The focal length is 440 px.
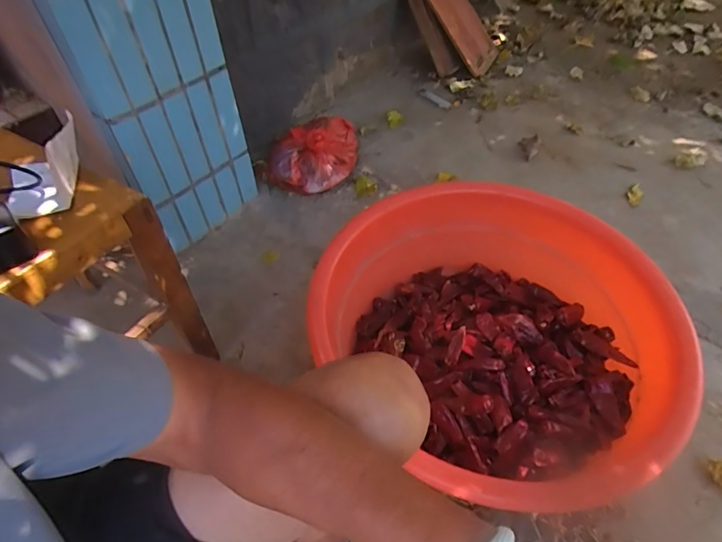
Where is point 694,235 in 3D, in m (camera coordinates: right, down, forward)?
(0.763, -0.080, 1.004)

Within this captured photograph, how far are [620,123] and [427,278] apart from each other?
2.727 ft

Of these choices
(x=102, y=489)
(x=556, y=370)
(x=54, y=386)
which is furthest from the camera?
(x=556, y=370)

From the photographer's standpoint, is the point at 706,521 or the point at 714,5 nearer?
the point at 706,521

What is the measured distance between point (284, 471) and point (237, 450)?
0.113 feet

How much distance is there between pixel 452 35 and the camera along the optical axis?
4.412 feet

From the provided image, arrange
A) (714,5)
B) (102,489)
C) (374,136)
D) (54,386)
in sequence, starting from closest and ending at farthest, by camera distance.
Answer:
(54,386)
(102,489)
(374,136)
(714,5)

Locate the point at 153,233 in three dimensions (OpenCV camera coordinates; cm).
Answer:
(-28.8, -5.2, 60.9)

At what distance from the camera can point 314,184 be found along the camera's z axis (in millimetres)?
1148

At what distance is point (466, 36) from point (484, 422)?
120.4cm

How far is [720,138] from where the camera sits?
48.04 inches

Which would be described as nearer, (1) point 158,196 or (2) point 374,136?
(1) point 158,196

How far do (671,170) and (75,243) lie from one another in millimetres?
1319

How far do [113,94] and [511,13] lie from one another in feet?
4.586

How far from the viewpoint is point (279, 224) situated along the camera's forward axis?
3.623ft

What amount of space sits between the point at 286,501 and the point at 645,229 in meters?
1.075

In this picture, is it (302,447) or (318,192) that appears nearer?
(302,447)

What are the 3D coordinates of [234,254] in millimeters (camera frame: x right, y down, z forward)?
(-302, -39, 1054)

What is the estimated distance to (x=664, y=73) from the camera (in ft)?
4.584

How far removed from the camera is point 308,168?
1128 millimetres

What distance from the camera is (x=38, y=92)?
967 millimetres

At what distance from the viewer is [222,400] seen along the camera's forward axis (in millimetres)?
292

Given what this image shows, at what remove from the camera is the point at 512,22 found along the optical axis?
1.565 meters
